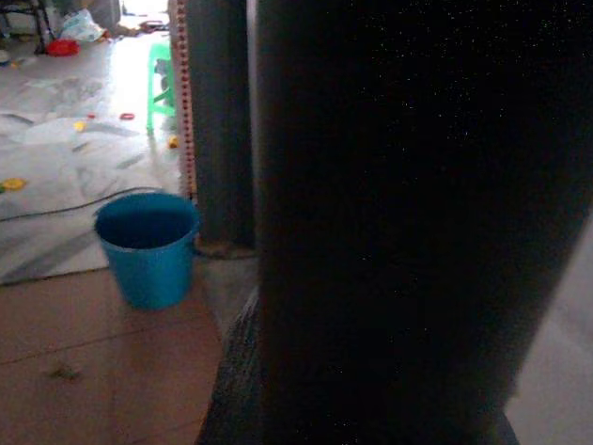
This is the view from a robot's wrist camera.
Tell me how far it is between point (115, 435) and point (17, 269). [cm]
62.1 cm.
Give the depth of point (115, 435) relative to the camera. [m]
0.795 m.
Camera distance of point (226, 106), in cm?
98.2 cm.
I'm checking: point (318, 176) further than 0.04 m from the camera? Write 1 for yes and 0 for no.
1
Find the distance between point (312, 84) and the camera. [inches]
2.1 in.
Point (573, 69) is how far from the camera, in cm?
5.2 cm.
